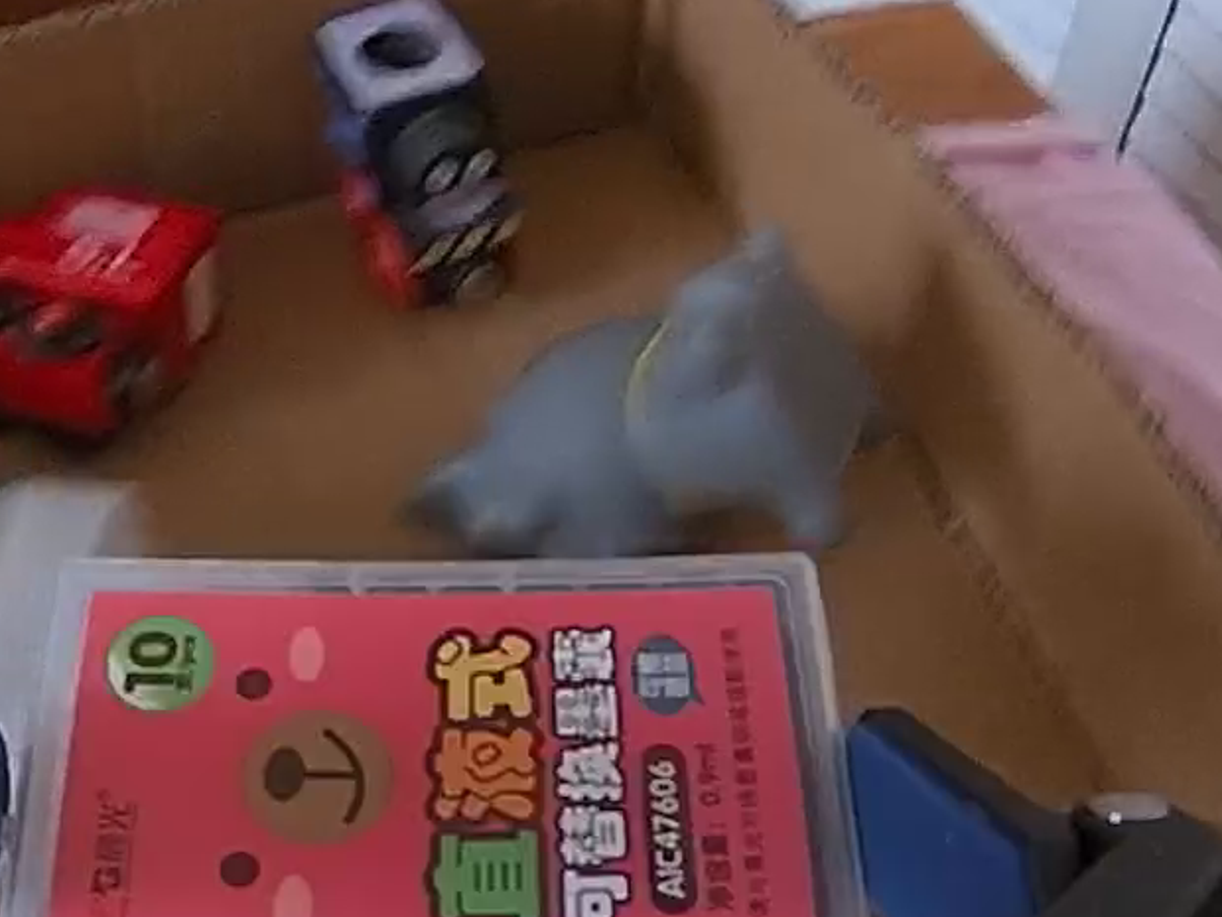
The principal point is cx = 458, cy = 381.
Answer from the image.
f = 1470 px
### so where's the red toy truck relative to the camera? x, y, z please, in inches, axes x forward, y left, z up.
(10.5, 2.5, 0.4)

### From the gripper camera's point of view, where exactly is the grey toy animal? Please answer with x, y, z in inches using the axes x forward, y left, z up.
(8.6, -1.5, -0.3)

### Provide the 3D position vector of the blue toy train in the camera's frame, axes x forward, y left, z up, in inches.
(11.1, 0.0, 1.6)

